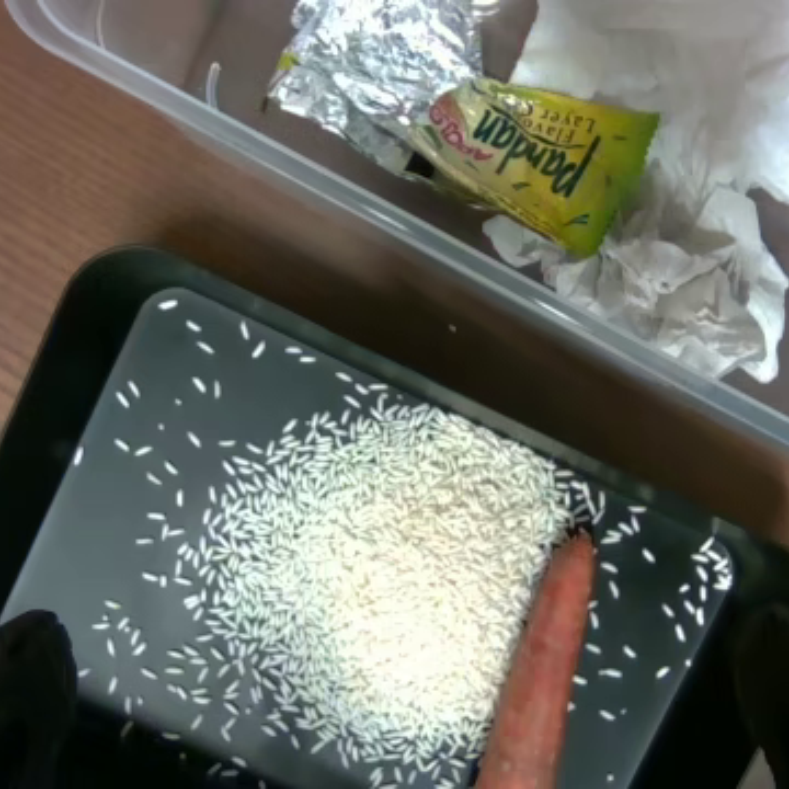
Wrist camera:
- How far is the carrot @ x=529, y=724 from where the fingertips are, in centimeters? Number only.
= 18.2
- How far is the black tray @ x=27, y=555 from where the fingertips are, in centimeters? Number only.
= 21.9
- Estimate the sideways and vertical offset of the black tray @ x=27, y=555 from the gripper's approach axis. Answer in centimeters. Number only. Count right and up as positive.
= (-13.8, -9.7)
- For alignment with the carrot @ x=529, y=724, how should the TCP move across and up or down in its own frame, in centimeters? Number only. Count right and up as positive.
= (4.6, -14.2)
